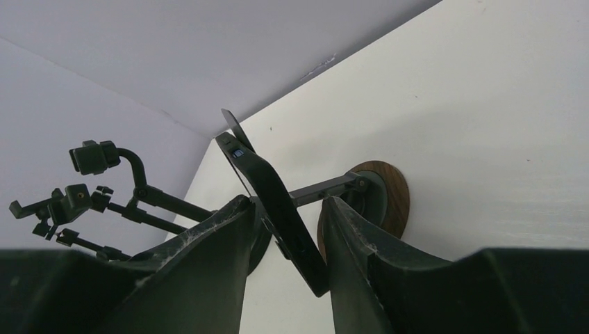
- Ranking the point at x=21, y=17 and the point at x=246, y=301 by distance from the camera, which comes out farther?
- The point at x=21, y=17 is deeper.
- Depth-wise, how much farther is the point at x=427, y=59 than the point at x=475, y=179?
- Roughly 8.5 cm.
- Checking: how far is the point at x=339, y=75 from my camera right now?
- 39.6 cm from the camera.
- How much is the distance from the point at x=427, y=59 to the point at x=475, y=179?
- About 13.2 cm.
- Estimate how far from the lens the point at x=322, y=145 is.
- It's roughly 34.9 cm from the lens.
- distance from camera to the point at x=166, y=25?
- Around 50.8 cm.
